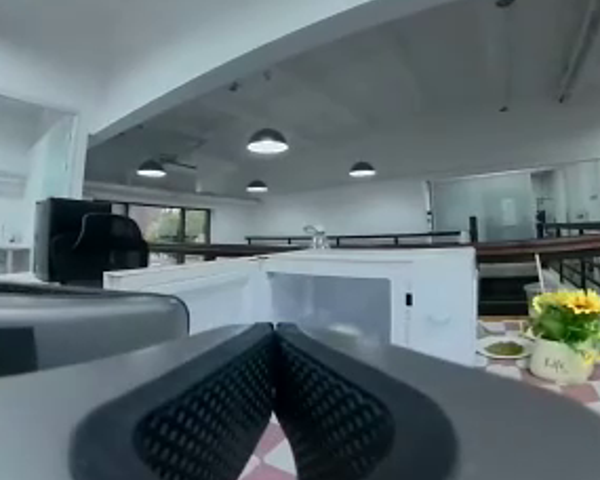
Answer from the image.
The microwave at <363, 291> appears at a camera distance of 0.85 m.
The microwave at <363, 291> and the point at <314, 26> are 1.38 m apart.
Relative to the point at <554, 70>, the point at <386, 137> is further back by 2.04 m.
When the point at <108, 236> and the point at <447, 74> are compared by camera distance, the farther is the point at <447, 74>.
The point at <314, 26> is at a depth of 1.43 m.
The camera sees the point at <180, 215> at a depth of 5.63 m.
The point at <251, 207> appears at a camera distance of 6.02 m.
